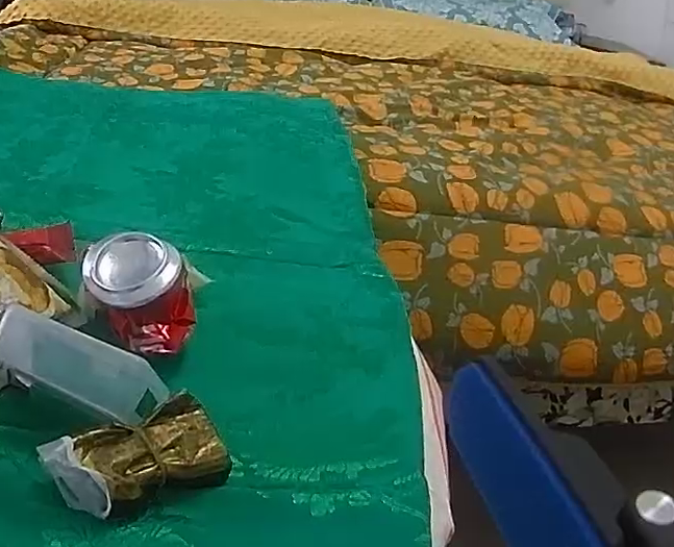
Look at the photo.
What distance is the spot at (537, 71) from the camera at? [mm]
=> 1382 millimetres
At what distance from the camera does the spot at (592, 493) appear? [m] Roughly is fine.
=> 0.09 metres
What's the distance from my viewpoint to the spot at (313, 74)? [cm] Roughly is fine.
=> 109 centimetres
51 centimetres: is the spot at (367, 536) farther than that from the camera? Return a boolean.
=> False
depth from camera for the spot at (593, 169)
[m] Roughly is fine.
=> 0.89 metres
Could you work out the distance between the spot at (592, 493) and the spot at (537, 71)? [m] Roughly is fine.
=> 1.45 metres
